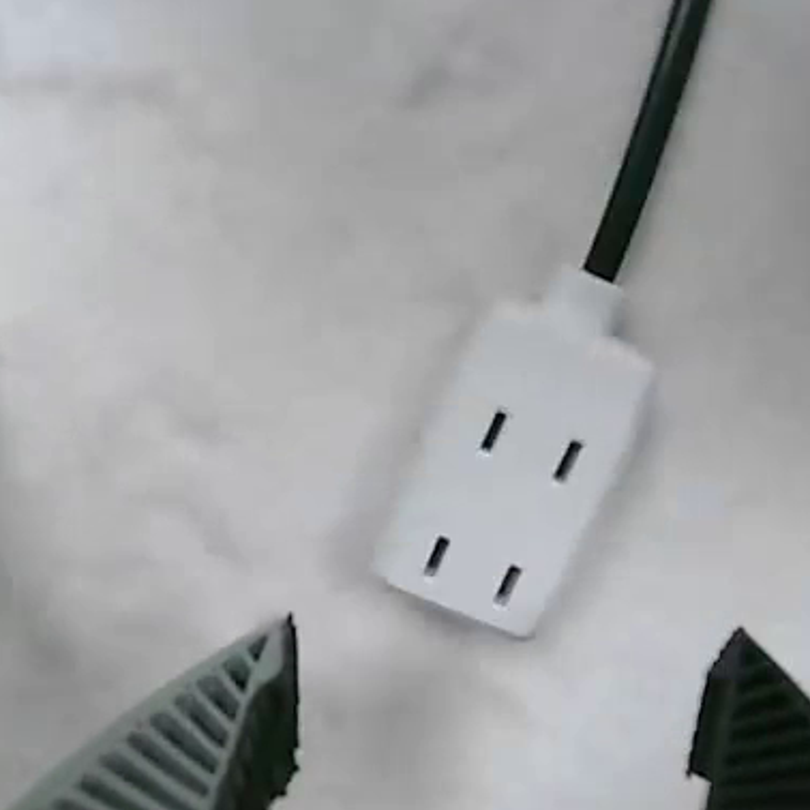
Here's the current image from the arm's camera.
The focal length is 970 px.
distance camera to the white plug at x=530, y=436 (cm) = 15.3
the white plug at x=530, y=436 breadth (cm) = 3.0
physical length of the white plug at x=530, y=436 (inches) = 2.3
